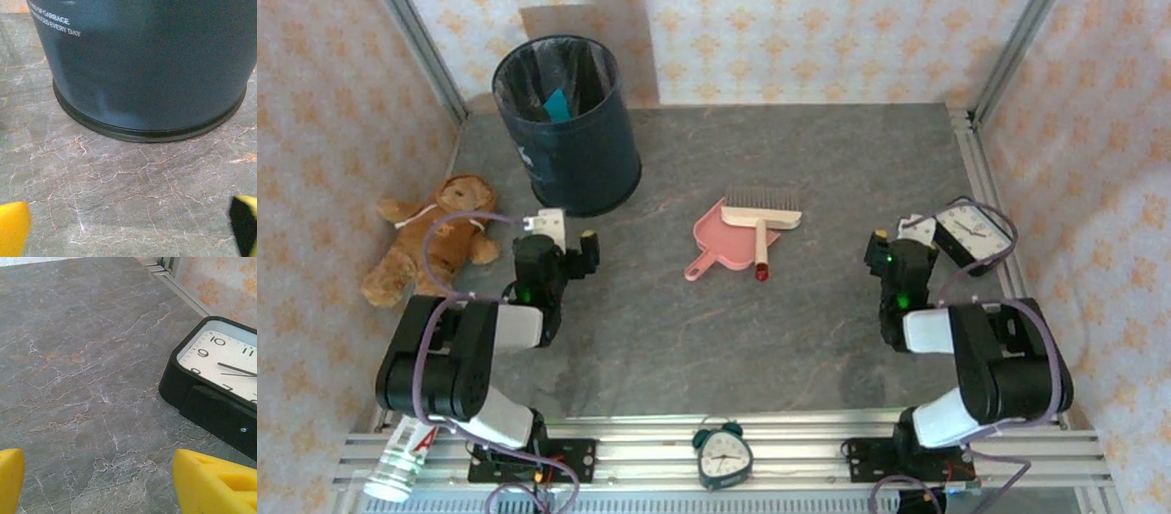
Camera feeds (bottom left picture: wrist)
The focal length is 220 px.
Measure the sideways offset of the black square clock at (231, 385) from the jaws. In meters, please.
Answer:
Right: 0.11 meters.
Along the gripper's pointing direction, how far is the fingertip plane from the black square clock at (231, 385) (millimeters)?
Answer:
84 millimeters.
